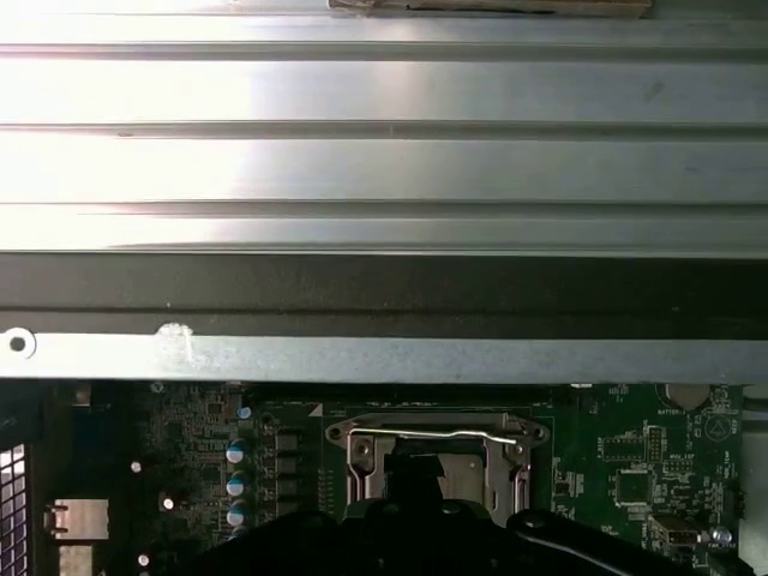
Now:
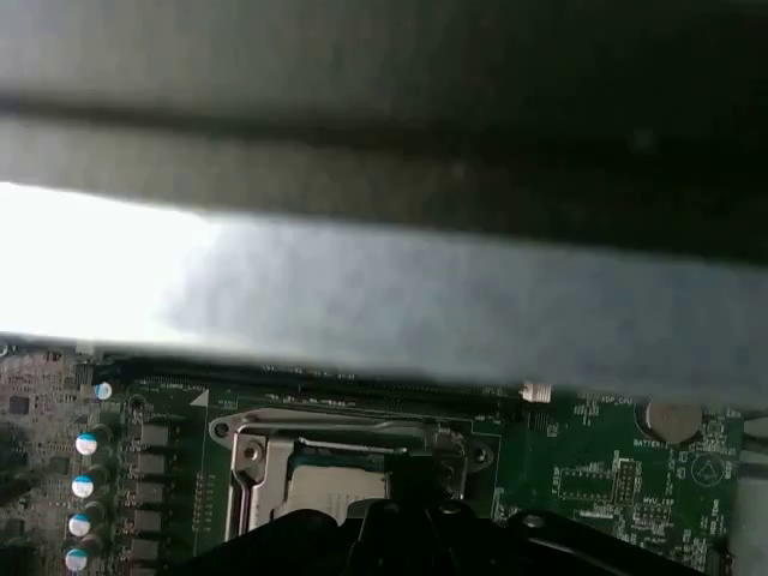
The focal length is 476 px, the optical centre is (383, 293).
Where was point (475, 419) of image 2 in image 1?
[533, 406]
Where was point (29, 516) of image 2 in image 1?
[190, 515]
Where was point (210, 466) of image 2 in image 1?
[328, 462]
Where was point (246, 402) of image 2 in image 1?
[353, 410]
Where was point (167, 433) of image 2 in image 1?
[296, 440]
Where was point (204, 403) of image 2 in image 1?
[319, 414]
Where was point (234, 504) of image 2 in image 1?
[352, 491]
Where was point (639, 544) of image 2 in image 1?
[669, 492]
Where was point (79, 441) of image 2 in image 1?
[229, 452]
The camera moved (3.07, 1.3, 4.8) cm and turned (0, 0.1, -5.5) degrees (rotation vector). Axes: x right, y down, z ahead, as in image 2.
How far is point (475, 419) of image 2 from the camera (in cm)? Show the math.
In image 1: (533, 406)
Lens distortion: small
Without the rotation = (533, 406) rotated by (0, -0.1, 5.5) degrees = (521, 420)
Shift in x = 521 - 475 = 46 px
Pixels from centre = 521 - 383 = 138 px
Depth = (focal length * move right - pixels from centre * move ahead) / shift = (476 * 3.07 - 138 * 4.8) / 46 = (1461.32 - 662.4) / 46 = 798.92 / 46 = 17.4 cm
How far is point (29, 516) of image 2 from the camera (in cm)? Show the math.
In image 1: (190, 515)
Lens distortion: small
Without the rotation = (190, 515) rotated by (0, -0.1, 5.5) degrees = (169, 496)
Shift in x = 169 - 29 = 140 px
Pixels from centre = 169 - 383 = -214 px
Depth = (focal length * move right - pixels from centre * move ahead) / shift = (476 * 3.07 - (-214) * 4.8) / 140 = (1461.32 - (-1027.2)) / 140 = 2488.52 / 140 = 17.8 cm
